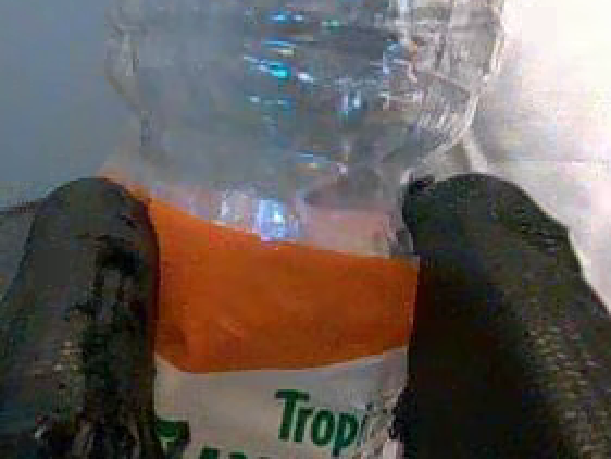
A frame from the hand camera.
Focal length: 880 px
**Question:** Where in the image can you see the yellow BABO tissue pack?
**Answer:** can't see any yellow BABO tissue pack

**Question:** Point to a bottle, then give the depth in cm.
**Answer:** <309, 59>, 8.6 cm

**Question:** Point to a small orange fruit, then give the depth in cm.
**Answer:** not in the image

**Question:** Estimate, in the real 3D scene, the distance from point <309, 436> to point <359, 453>. Report lengths in cm. Just the number.
**Answer:** 0.6

